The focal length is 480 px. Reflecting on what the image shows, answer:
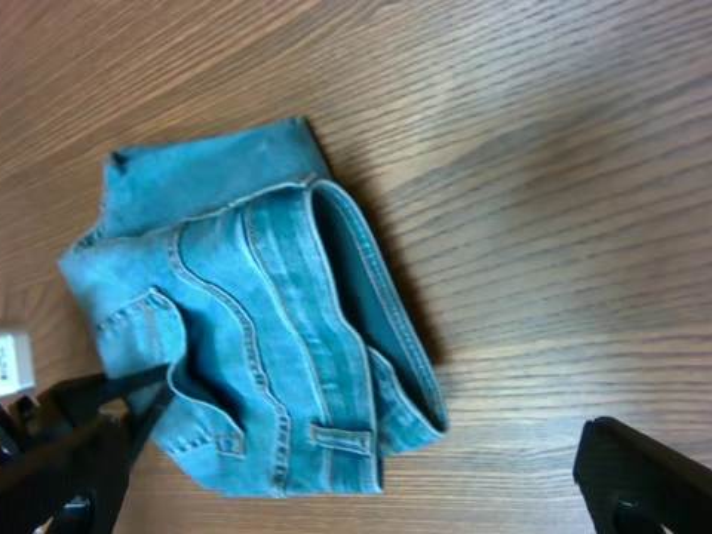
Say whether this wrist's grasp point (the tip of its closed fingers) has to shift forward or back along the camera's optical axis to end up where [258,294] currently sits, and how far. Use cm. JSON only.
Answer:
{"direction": "forward", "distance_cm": 19.0}

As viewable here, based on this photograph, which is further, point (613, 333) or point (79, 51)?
point (79, 51)

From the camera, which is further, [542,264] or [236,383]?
[236,383]

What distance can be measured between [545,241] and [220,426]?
10.13 inches

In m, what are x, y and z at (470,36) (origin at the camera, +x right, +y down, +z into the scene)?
(0.058, -0.116, 0.240)

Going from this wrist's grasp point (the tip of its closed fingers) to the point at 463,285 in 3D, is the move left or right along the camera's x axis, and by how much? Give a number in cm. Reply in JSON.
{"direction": "right", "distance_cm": 6.4}

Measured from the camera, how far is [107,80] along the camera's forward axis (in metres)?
0.326

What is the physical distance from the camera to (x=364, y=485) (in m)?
0.320

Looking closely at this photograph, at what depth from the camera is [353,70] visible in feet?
0.872

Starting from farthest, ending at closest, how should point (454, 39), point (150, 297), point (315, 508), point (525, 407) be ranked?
point (315, 508)
point (150, 297)
point (525, 407)
point (454, 39)

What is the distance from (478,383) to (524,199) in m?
0.118

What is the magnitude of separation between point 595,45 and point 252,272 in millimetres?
208

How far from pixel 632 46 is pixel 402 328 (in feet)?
0.592

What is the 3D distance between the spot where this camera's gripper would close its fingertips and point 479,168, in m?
0.198

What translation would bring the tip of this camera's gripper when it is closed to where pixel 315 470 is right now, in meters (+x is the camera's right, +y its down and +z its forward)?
(-0.027, 0.107, 0.238)

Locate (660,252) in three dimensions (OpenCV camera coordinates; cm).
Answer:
(15.4, -0.7, 24.2)

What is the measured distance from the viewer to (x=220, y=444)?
36.0cm

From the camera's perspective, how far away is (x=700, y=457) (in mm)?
268

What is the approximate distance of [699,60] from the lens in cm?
21.2

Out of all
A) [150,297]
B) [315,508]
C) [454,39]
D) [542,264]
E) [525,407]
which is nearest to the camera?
[454,39]

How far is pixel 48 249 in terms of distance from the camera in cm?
40.1

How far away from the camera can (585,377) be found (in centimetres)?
27.6

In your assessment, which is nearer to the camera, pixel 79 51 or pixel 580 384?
pixel 580 384

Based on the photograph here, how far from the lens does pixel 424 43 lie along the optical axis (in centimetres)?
24.9

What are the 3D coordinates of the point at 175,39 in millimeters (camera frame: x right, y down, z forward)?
(-113, -142, 298)

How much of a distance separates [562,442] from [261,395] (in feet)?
0.638

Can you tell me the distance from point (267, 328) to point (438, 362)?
0.109 metres
